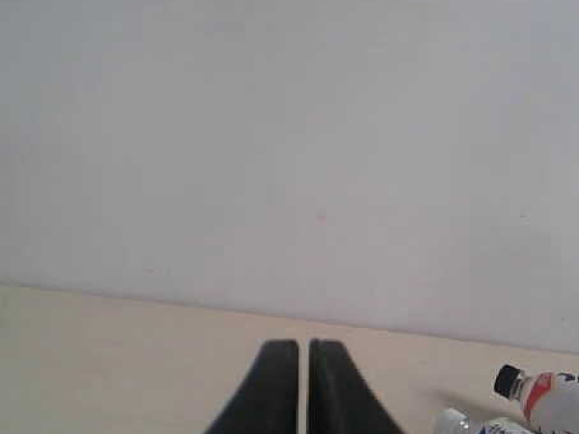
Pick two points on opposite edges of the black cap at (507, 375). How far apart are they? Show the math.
True span ≈ 2.9 cm
Edge pixels: (500, 393), (512, 365)
Span in pixels = √((512 - 500)² + (393 - 365)²) = 30 px
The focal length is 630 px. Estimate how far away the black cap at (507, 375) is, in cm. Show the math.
Depth = focal length · true span / span in pixels = 630 · 2.9 / 30 = 60.9 cm
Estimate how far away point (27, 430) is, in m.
0.456
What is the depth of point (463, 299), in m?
0.745
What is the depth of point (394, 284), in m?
0.727
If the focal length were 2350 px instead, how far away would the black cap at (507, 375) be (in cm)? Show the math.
Depth = focal length · true span / span in pixels = 2350 · 2.9 / 30 = 227.2 cm
